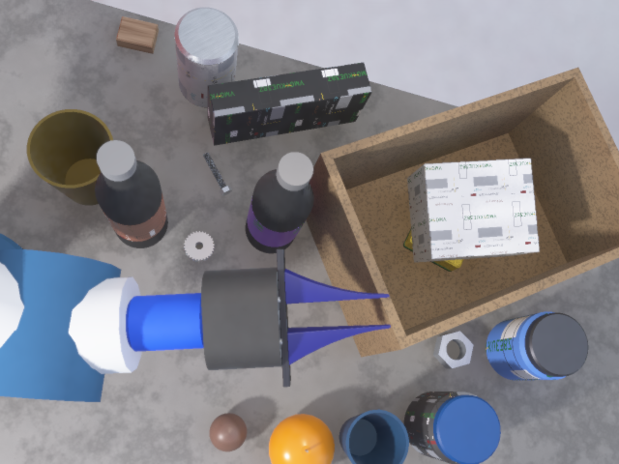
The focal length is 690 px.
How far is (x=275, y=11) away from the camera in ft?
5.572

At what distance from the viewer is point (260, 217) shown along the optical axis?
0.669 m

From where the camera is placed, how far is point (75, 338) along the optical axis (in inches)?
21.17

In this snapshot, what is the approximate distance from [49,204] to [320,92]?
0.327 m

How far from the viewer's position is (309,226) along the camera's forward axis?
80.8 cm

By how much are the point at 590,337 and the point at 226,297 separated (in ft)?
1.675

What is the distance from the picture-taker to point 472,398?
68.3 centimetres

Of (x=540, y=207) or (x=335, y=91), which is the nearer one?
(x=335, y=91)

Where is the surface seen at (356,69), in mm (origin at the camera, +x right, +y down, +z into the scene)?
(53, -183, 769)

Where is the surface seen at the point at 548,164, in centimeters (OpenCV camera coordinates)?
(28.8, -8.1, 81.7)

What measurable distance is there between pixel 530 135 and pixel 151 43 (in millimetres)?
470

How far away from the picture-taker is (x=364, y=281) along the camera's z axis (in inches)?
26.27

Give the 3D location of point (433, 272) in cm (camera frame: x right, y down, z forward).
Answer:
(15.0, 4.8, 82.3)

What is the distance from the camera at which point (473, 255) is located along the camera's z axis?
70.5cm

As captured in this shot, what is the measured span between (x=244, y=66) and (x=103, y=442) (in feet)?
1.518

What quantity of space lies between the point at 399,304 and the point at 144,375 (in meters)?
0.300

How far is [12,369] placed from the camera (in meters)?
0.519

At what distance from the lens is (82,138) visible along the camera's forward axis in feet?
2.439

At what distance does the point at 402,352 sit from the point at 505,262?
0.173 meters
